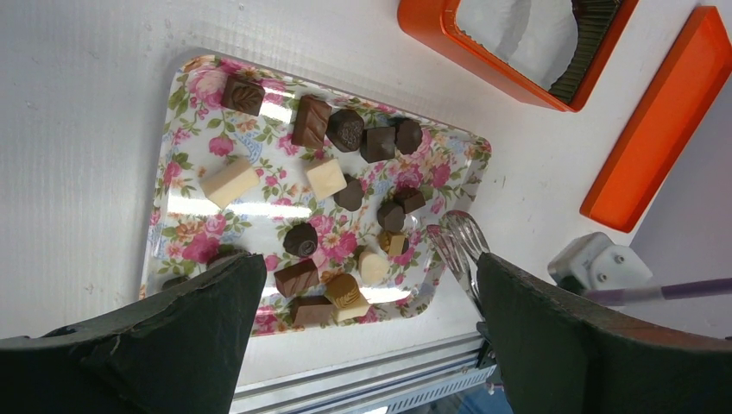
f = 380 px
To grasp the flowered tray near (211, 135), the jaws have to slide left.
The hand is nearer to either the brown ridged insert near (593, 21) or the chocolate near (313, 109), and that one is the chocolate.
In the gripper's forward direction, the gap from the tips to the flowered tray near (211, 135) measures 11.6 centimetres.
